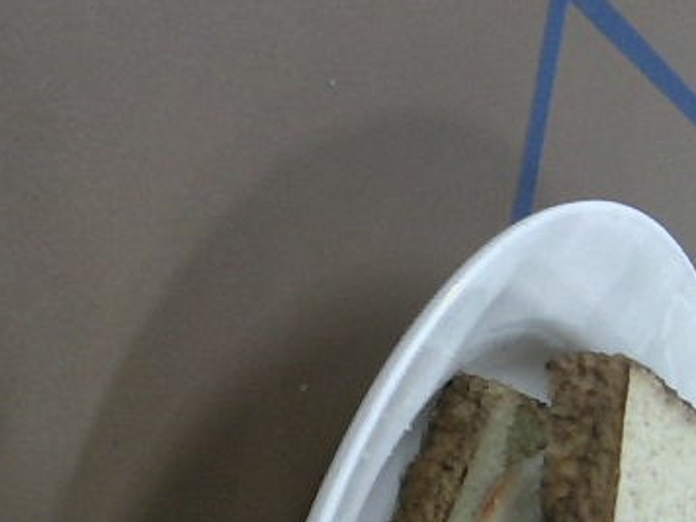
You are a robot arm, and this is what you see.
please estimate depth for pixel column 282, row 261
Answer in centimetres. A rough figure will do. 18 cm
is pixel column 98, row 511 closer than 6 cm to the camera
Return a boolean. false
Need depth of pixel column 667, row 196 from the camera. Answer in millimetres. 344 mm
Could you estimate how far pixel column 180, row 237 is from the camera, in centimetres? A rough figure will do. 16 cm
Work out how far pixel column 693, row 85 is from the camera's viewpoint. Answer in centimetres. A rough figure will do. 35 cm
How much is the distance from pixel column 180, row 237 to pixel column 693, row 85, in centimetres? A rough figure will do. 25 cm
